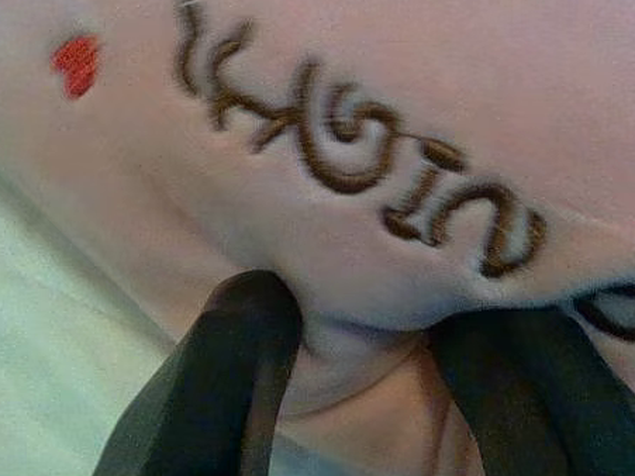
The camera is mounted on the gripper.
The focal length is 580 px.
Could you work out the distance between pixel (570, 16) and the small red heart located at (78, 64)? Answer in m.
0.078 meters.
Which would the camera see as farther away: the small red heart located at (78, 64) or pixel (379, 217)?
The small red heart located at (78, 64).
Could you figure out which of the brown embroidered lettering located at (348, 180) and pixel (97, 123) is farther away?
Pixel (97, 123).
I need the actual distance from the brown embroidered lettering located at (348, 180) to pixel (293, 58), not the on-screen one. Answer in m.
0.018 meters.
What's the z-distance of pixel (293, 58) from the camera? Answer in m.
0.077 meters.
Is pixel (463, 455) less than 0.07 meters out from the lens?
No.
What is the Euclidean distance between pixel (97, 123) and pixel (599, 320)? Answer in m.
0.087 meters.
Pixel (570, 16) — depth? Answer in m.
0.068 meters.
